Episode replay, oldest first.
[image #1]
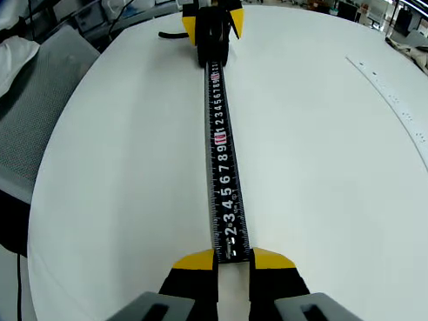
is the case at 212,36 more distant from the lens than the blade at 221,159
yep
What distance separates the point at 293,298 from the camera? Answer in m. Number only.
0.051
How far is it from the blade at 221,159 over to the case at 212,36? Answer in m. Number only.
0.166
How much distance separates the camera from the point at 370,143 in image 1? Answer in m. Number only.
0.155
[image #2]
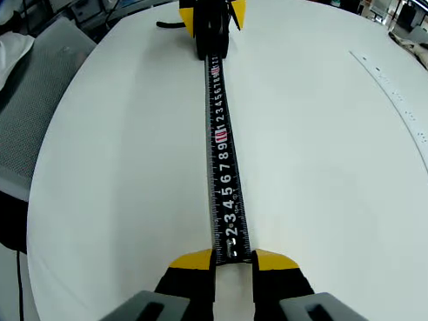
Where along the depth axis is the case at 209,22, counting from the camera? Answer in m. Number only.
0.182
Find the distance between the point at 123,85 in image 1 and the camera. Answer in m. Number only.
0.257
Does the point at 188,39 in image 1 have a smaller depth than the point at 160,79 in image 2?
nope
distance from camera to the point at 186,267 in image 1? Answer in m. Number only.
0.081
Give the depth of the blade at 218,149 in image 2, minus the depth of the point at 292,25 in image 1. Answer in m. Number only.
-0.196
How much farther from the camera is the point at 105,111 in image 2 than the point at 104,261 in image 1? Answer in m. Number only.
0.081
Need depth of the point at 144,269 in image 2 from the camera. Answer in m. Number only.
0.123
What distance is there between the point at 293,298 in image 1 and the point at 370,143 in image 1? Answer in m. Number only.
0.195
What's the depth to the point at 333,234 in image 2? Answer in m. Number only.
0.119
